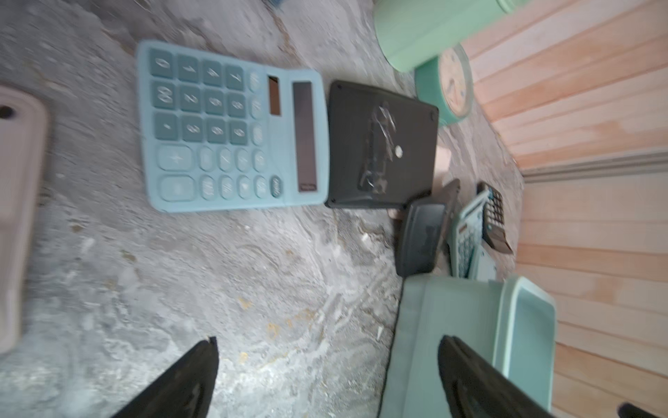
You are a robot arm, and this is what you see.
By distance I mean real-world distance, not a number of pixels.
| distance between the spot at pixel [506, 53] and the spot at pixel [576, 121] | 262 mm |
| larger camera distance the spot at pixel [576, 121] or the spot at pixel [83, 207] | The spot at pixel [576, 121] |
| the spot at pixel [251, 364] depth from viewpoint | 222 mm |
| the spot at pixel [117, 128] or the spot at pixel [577, 79] farther away | The spot at pixel [577, 79] |
| the spot at pixel [506, 53] depth estimate | 449 mm |
| the spot at pixel [346, 51] distance from lens | 290 mm |
| Euclidean distance the spot at pixel [346, 51] to the spot at pixel [117, 128] | 250 mm |
